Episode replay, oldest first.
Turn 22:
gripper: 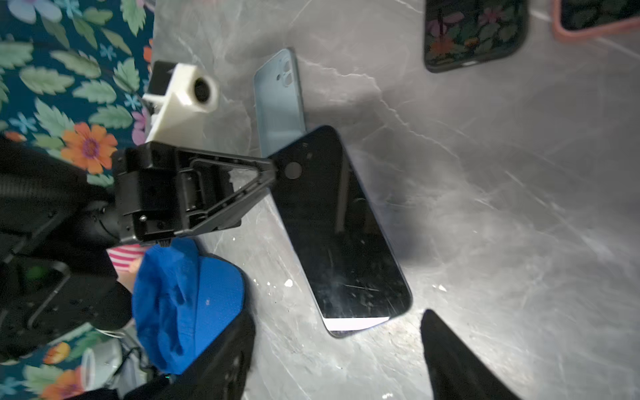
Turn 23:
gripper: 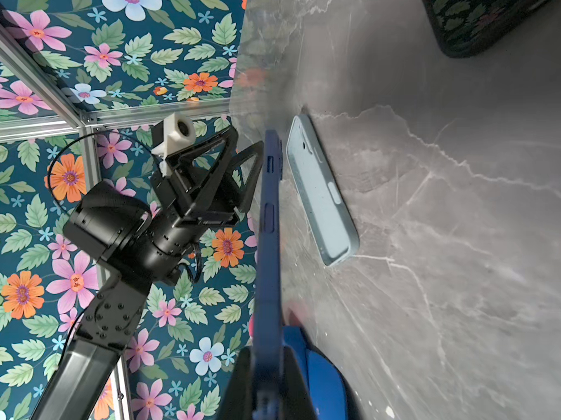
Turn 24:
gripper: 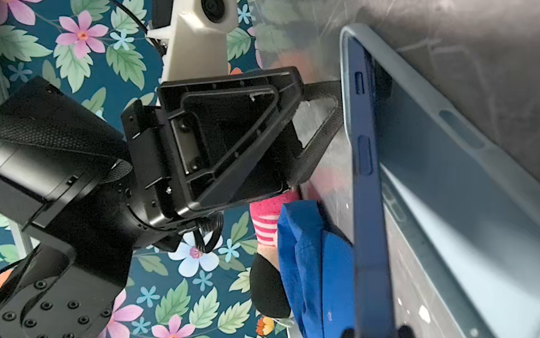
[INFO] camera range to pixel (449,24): 11.2 cm
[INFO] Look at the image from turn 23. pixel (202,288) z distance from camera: 76.8 cm
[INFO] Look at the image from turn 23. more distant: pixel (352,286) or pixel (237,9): Pixel (237,9)
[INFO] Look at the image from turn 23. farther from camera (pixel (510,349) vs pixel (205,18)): Pixel (205,18)
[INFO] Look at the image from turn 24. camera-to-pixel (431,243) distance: 15.6 cm
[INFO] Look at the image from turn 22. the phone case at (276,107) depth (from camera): 31.0 cm
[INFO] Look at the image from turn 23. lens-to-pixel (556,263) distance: 12.0 cm
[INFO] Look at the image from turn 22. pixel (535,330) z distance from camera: 16.2 cm
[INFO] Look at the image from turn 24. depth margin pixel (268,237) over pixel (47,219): 28.0 cm
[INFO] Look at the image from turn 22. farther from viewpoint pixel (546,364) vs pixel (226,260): Pixel (226,260)
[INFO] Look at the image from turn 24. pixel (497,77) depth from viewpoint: 9.5 cm
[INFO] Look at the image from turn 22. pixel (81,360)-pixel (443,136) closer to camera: Pixel (443,136)
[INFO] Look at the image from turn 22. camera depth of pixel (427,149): 20.7 cm
